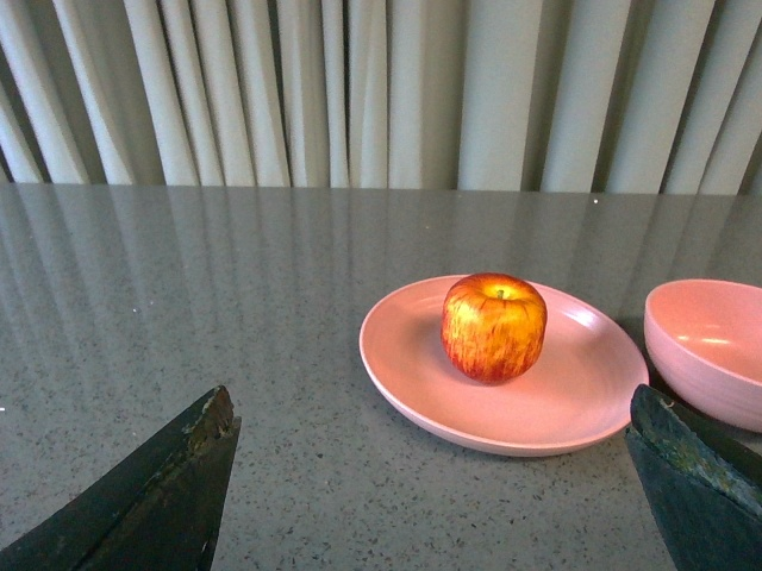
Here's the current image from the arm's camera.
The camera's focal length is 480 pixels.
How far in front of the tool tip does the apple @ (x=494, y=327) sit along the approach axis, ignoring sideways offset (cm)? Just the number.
16.7
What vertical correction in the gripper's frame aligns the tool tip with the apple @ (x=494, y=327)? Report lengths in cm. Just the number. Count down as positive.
+9.7
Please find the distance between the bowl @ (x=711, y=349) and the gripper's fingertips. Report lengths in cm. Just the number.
35.6
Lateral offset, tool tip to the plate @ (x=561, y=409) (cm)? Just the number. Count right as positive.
+10.9
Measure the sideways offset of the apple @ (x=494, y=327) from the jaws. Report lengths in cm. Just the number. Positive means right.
+6.2
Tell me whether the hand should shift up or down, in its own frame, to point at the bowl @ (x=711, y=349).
down
